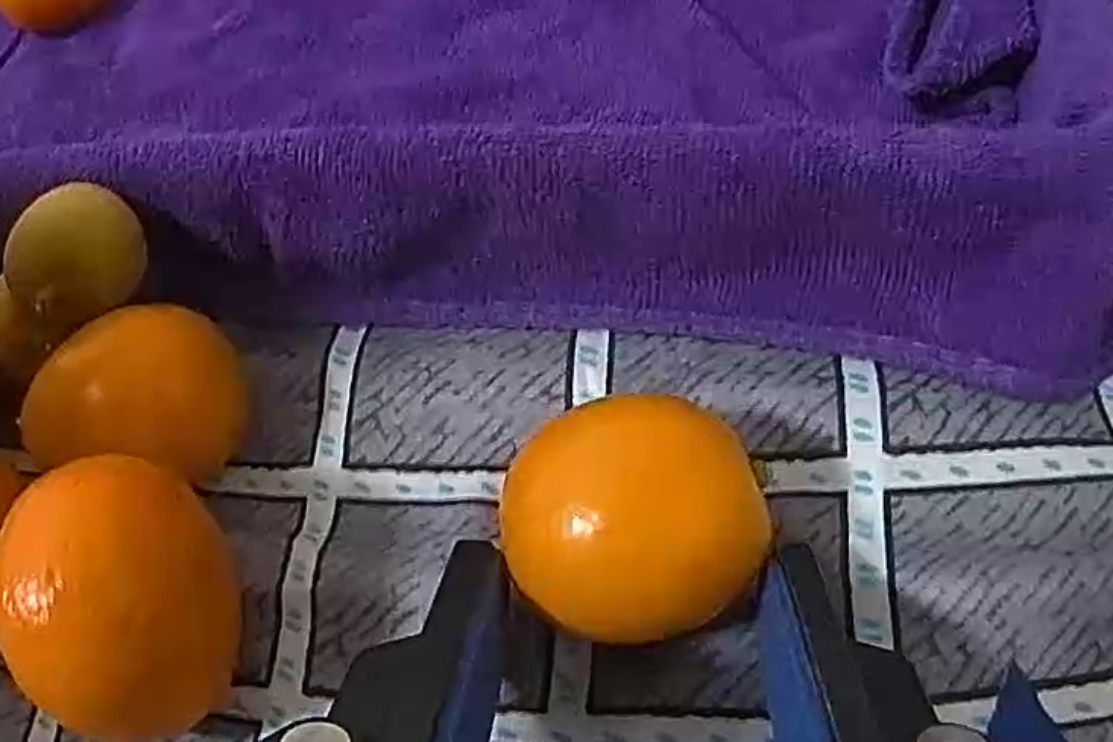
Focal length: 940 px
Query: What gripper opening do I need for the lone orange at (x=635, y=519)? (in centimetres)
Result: 3.2 cm
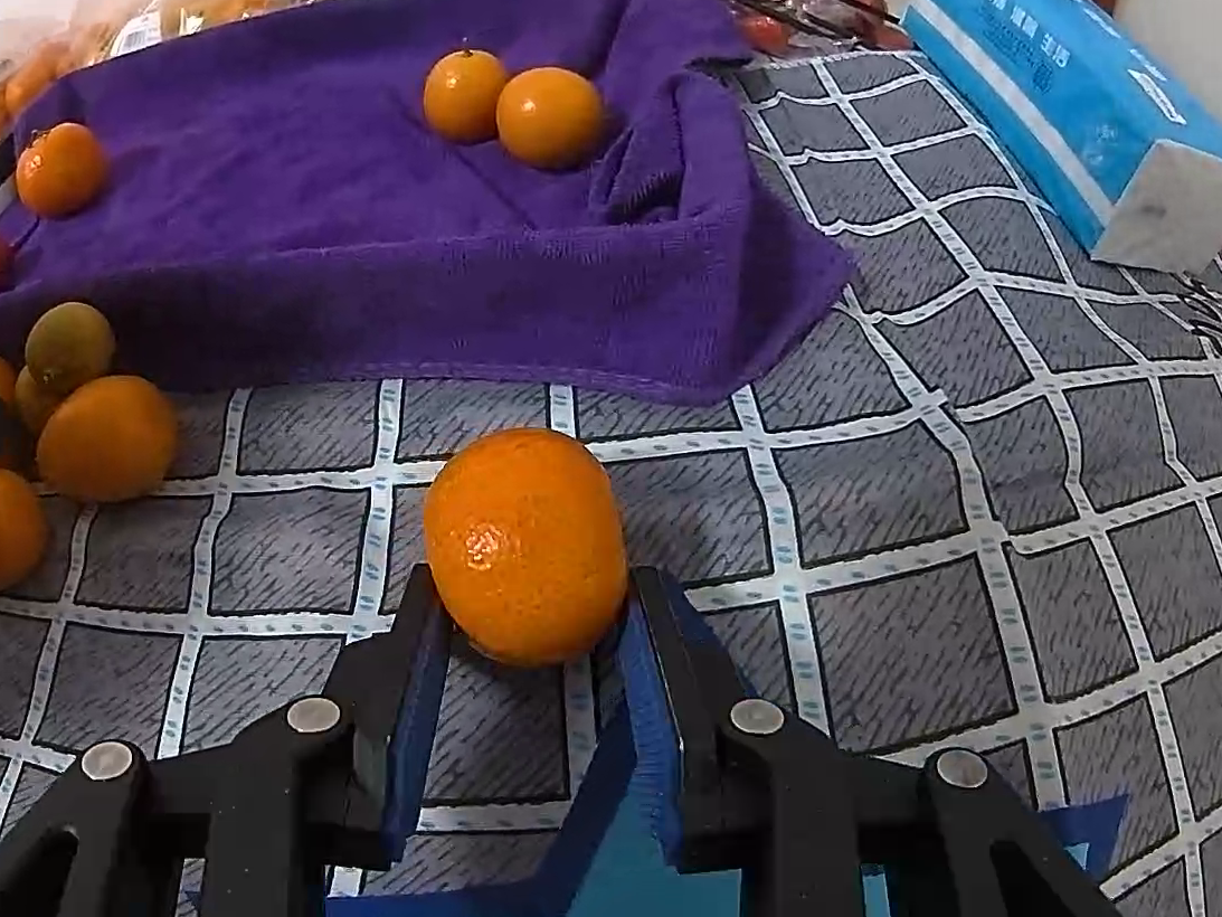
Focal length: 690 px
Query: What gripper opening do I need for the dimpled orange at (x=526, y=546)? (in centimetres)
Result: 3.0 cm
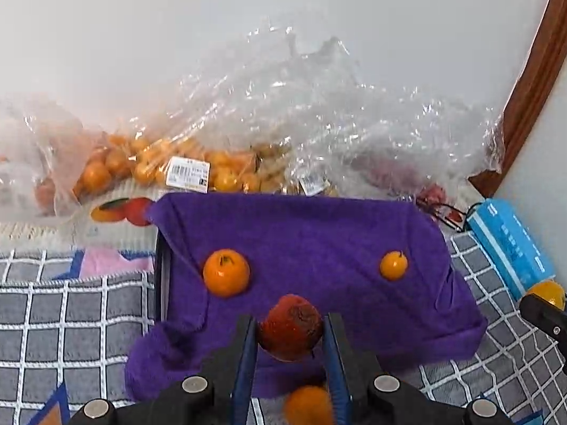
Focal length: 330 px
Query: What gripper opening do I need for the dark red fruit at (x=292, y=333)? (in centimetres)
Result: 2.2 cm
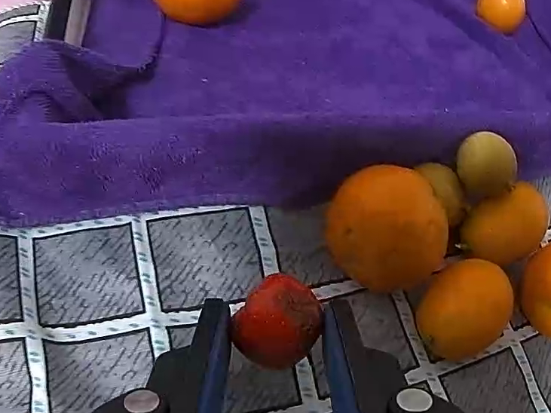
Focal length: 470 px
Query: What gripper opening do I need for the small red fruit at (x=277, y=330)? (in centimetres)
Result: 2.0 cm
